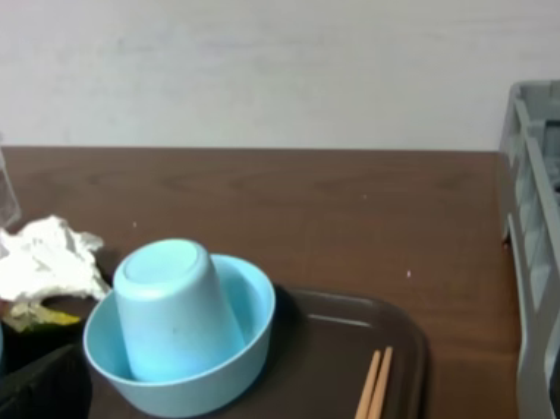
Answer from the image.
Please tell me the depth of the pale blue-white cup at pixel (182, 331) as seen from the camera. Measure in mm. Number only.
267
I'd like to know the width of the pale blue-white cup at pixel (182, 331). Measure in mm. Number only.
60
